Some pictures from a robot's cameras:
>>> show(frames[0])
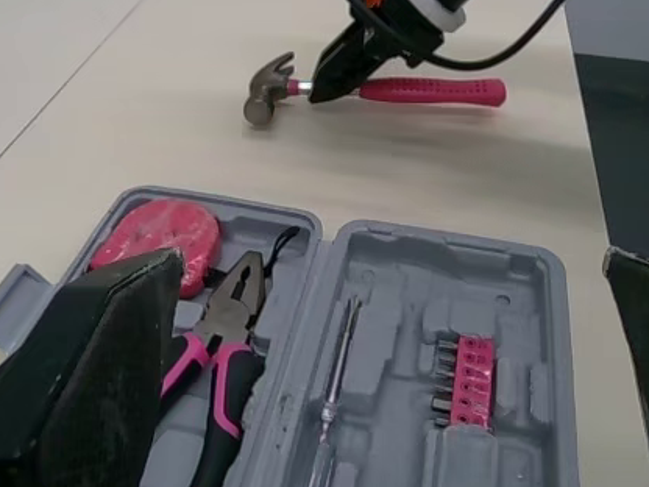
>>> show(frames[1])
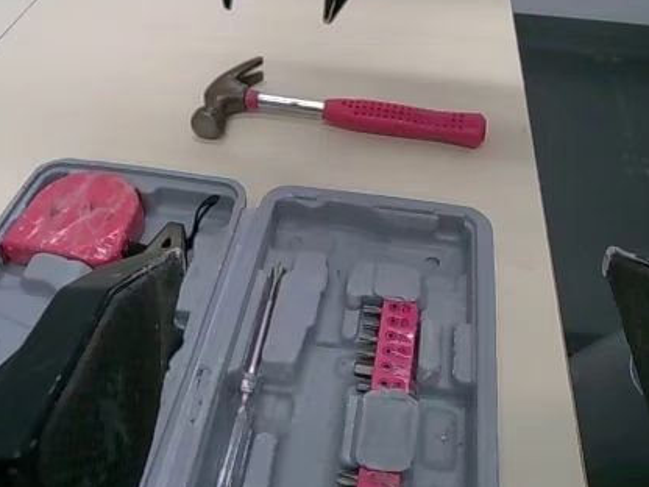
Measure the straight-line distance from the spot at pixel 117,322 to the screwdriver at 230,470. Close to 7 inches.
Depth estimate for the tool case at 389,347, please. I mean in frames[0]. About 11 inches from the camera.
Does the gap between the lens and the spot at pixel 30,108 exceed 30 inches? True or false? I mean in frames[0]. False
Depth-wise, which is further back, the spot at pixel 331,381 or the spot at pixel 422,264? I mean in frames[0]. My answer is the spot at pixel 422,264.
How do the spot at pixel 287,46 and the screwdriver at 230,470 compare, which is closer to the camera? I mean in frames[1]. The closer one is the screwdriver at 230,470.
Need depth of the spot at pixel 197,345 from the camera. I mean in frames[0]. That's 11 inches.
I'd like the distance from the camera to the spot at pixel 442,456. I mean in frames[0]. Maybe 10 inches.
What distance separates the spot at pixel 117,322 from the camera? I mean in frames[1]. Maybe 3 inches.
